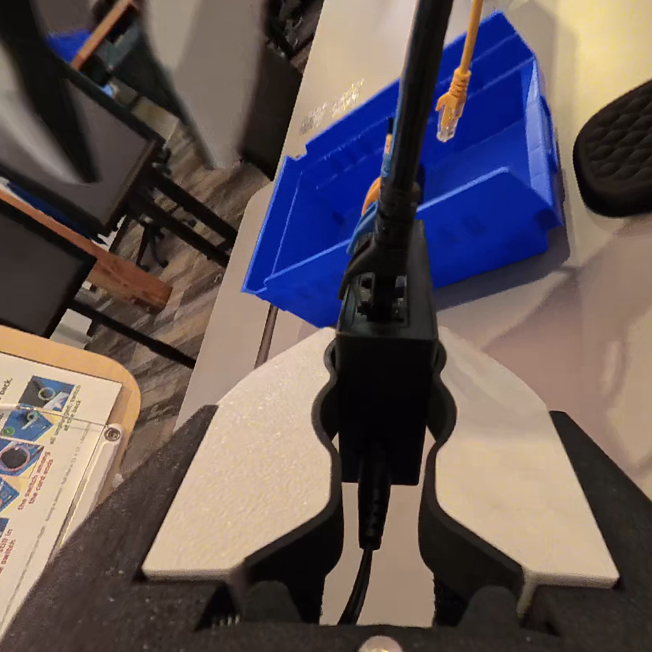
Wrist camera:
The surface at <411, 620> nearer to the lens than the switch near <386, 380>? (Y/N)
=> N
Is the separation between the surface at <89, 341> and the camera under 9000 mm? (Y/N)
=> Y
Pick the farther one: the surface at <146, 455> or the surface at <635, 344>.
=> The surface at <146, 455>
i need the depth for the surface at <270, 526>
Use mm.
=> 68 mm
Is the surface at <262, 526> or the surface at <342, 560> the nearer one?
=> The surface at <262, 526>
